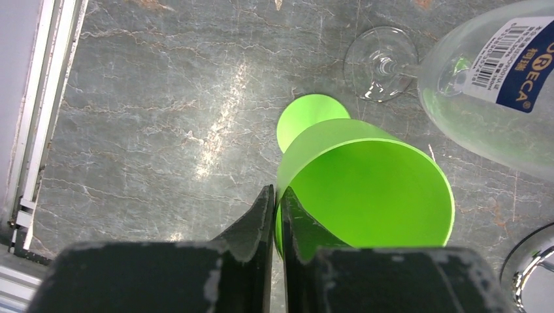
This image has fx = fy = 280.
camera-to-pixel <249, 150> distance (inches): 11.5
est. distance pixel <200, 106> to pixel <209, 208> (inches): 4.5
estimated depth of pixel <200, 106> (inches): 10.9
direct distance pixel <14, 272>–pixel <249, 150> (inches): 13.2
